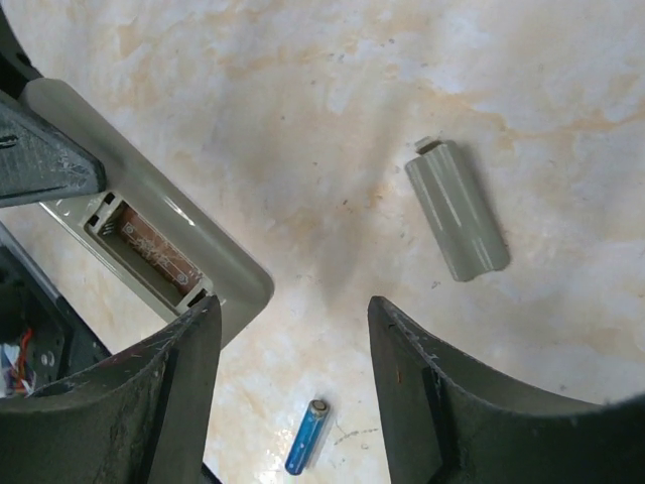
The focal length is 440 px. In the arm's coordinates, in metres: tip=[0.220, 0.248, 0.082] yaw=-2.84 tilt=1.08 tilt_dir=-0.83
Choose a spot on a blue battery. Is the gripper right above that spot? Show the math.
Blue battery: pixel (316, 410)
Going straight down, the gripper lands at: (390, 296)
Offset right in the picture ≈ -0.039 m
Offset up in the picture ≈ -0.059 m
Picture right, in the arm's axes = (cos(yaw), sin(yaw)) = (cos(-2.84), sin(-2.84)) = (-0.955, -0.297)
Picture up, in the arm's axes = (-sin(yaw), cos(yaw)) = (0.297, -0.955)
Move = offset right × picture right + offset up × picture up = -0.039 × (-0.955, -0.297) + (-0.059) × (0.297, -0.955) = (0.020, 0.068) m
Goal = tip + move = (0.220, 0.248) + (0.020, 0.068) = (0.240, 0.316) m
Distance to move = √(0.020² + 0.068²) = 0.071 m
Lined up (within 0.02 m)? 0.071 ≥ 0.02, so no
